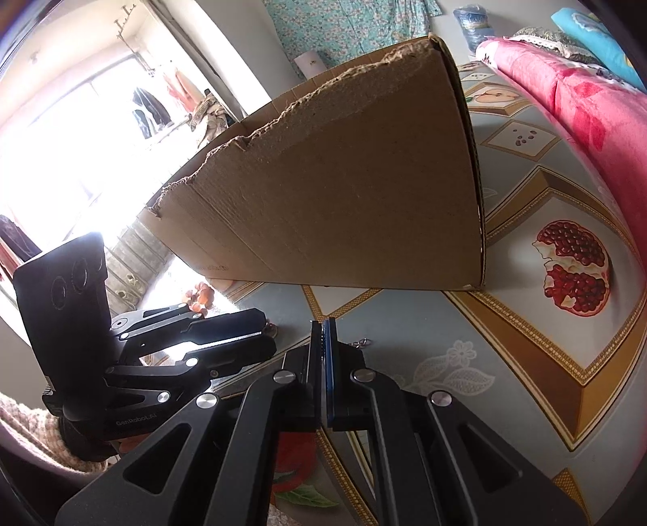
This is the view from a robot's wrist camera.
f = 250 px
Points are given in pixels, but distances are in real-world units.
Question: How distant is point (141,382) from point (493,407)? Answer in a sentence.
Answer: Measured point to point, point (493,407) and point (141,382) are 16.7 cm apart.

Question: What distance is there between point (499,216) and point (183,110)? Answer in a sentence.
Answer: As the crow flies, point (499,216) to point (183,110) is 266.0 cm.

Question: I'd like to know the distance between point (266,225) and point (385,359). Answer in a sentence.
Answer: Point (266,225) and point (385,359) sit about 9.5 cm from each other.

Question: Please report the distance between the lens and point (493,407). Answer in a sentence.
Answer: From where the picture was taken, point (493,407) is about 7.2 cm away.

Question: Which object, point (141,382) or point (183,110), has more distance to the camera? Answer in a sentence.
Answer: In terms of distance to the camera, between point (141,382) and point (183,110) the larger belongs to point (183,110).

Question: Give the depth of point (499,216) relative to the camera. Answer in a sentence.
Answer: The depth of point (499,216) is 12.7 cm.

Question: How much distance separates the camera from point (385,359)? Answer in a sentence.
Answer: The distance from the camera to point (385,359) is 11.6 cm.

